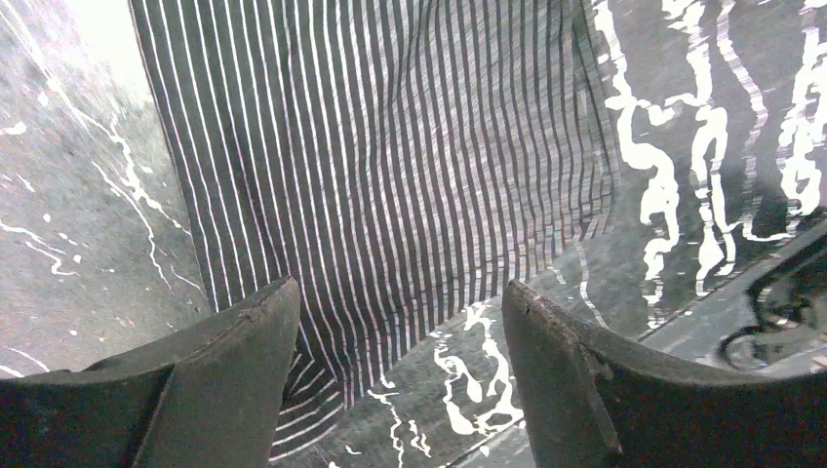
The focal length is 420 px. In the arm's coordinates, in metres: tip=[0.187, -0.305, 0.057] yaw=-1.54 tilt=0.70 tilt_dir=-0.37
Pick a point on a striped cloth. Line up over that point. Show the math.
Striped cloth: pixel (388, 127)
Spot straight below the gripper: (372, 257)
Gap right in the picture ≈ 0.008 m
Gap up in the picture ≈ 0.056 m
Picture right, in the arm's axes = (cos(yaw), sin(yaw)) = (cos(-1.54), sin(-1.54)) = (0.031, -1.000)
Picture up, in the arm's axes = (-sin(yaw), cos(yaw)) = (1.000, 0.031)
Move = gap right × picture right + gap up × picture up = 0.008 × (0.031, -1.000) + 0.056 × (1.000, 0.031) = (0.056, -0.006) m
Target = tip + move = (0.187, -0.305) + (0.056, -0.006) = (0.243, -0.311) m
Distance to move = √(0.056² + (-0.006)²) = 0.056 m
Lined up before the move (within 0.02 m)? 0.056 ≥ 0.02, so no
